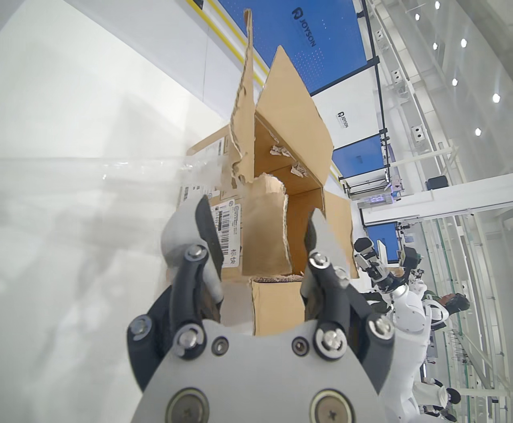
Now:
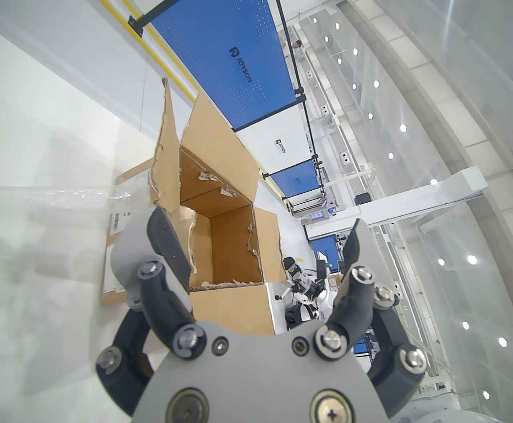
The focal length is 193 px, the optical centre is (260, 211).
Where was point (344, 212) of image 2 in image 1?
[411, 198]
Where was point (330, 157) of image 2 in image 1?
[399, 132]
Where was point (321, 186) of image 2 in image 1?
[387, 166]
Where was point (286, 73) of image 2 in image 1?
[357, 34]
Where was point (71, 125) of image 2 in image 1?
[141, 95]
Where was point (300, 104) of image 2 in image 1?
[372, 68]
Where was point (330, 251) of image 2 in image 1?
[389, 240]
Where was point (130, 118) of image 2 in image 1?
[193, 95]
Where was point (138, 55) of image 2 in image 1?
[198, 28]
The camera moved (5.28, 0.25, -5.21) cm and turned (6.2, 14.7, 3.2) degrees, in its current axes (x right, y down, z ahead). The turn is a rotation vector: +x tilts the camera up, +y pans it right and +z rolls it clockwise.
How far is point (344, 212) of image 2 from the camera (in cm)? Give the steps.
Same point in image 1: (411, 198)
Lens distortion: small
With the camera's turn undone = (411, 198) rotated by (-6.2, -14.7, -3.2) degrees = (343, 213)
Disparity in x = 343 - 344 = -1 px, too small to triangulate
Depth: about 647.1 cm
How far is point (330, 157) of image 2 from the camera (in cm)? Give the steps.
Same point in image 1: (399, 132)
Lens distortion: small
With the camera's turn undone = (399, 132) rotated by (-6.2, -14.7, -3.2) degrees = (328, 159)
Disparity in x = 328 - 330 = -2 px, too small to triangulate
Depth: about 726.8 cm
